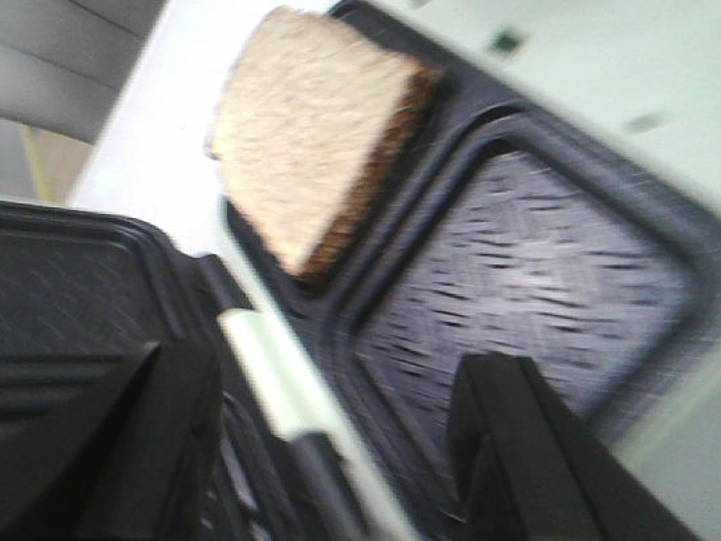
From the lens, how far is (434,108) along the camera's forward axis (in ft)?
0.88

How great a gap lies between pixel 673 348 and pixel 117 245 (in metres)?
0.25

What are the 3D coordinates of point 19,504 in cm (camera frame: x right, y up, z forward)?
(-3.5, -2.4, 6.7)

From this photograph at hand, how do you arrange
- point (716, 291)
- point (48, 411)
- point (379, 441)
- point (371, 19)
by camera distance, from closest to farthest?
point (716, 291), point (48, 411), point (379, 441), point (371, 19)

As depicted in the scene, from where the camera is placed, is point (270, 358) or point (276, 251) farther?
point (276, 251)

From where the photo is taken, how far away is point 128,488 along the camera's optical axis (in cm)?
7.9

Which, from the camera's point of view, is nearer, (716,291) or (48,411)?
(716,291)

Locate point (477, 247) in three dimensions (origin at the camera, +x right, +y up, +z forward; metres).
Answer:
(0.043, 0.008, 0.242)

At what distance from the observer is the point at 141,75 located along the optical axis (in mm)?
628

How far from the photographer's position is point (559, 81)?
0.742 ft

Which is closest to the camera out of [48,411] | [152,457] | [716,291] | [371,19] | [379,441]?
[152,457]

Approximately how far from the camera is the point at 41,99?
3.887ft

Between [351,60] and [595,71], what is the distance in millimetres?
114

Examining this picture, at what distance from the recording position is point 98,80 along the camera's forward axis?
1.27 metres

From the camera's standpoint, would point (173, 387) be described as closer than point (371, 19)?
Yes

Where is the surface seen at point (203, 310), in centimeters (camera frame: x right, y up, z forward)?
(-7.3, -1.9, 30.3)

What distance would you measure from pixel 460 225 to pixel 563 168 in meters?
0.04

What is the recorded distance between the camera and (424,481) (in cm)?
23.2

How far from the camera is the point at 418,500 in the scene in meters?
0.23

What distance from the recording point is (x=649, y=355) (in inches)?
7.43

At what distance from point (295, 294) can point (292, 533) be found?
11.3 centimetres

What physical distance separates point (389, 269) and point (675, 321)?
4.45 inches

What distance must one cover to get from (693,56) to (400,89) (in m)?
0.11
